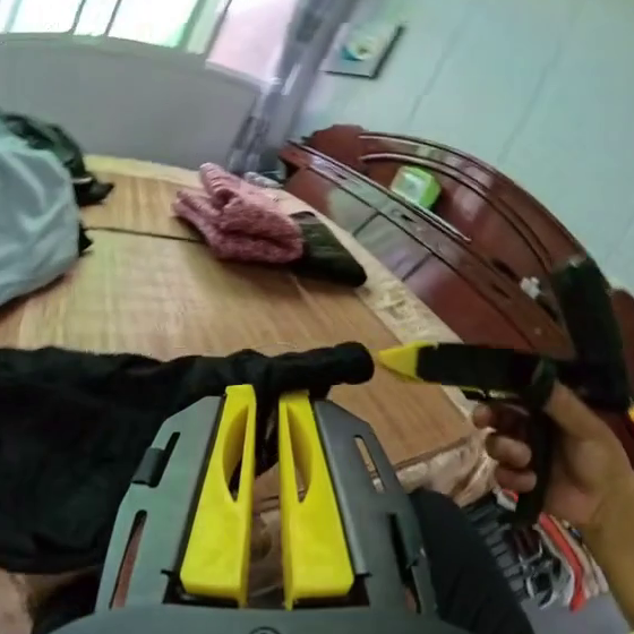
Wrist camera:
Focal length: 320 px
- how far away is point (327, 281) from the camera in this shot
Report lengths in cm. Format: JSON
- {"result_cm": 117.9}
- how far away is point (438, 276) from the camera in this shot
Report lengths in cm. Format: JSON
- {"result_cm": 130.9}
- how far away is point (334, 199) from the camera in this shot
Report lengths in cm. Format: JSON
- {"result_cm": 179.8}
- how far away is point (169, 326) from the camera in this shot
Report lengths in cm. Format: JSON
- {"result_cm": 54.7}
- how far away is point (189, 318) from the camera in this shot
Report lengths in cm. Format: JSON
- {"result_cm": 59.7}
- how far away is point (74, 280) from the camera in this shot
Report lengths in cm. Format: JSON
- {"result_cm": 51.2}
